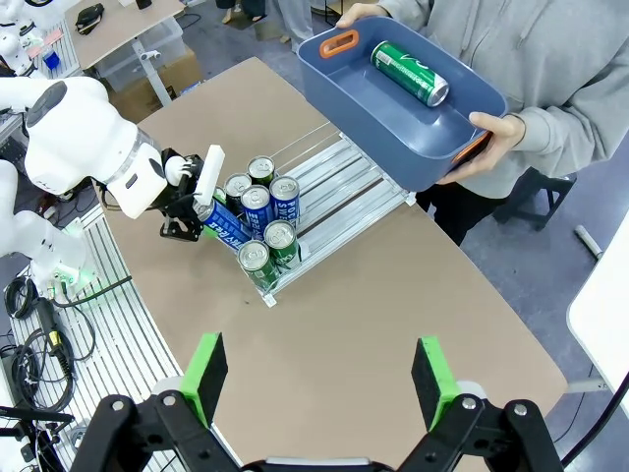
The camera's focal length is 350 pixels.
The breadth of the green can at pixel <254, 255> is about 1.7 inches.
